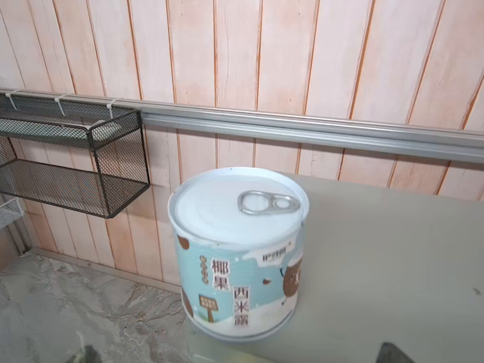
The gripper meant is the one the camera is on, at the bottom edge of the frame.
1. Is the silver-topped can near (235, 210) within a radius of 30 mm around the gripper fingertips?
no
